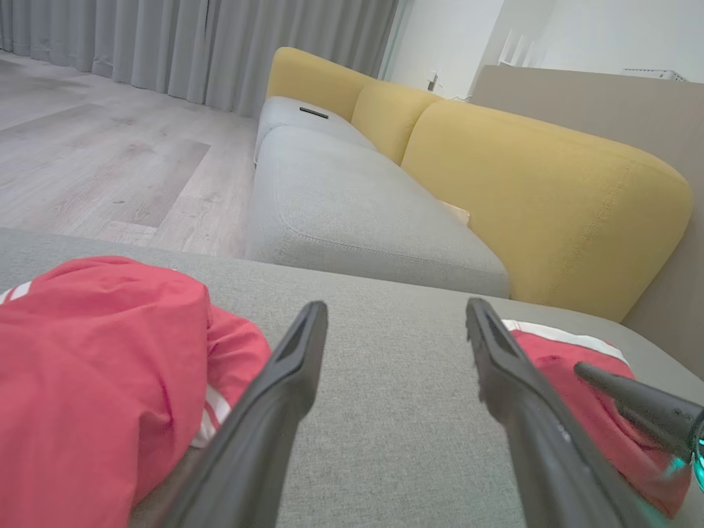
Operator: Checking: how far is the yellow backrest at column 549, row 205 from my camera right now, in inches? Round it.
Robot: Around 31 inches.
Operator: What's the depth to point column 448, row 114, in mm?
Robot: Around 1359 millimeters.
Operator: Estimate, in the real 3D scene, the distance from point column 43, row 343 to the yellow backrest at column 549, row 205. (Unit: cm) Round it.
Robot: Around 87 centimeters.
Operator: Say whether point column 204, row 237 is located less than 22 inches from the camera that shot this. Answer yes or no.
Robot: No.
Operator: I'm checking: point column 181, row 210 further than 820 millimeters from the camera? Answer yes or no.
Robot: Yes.
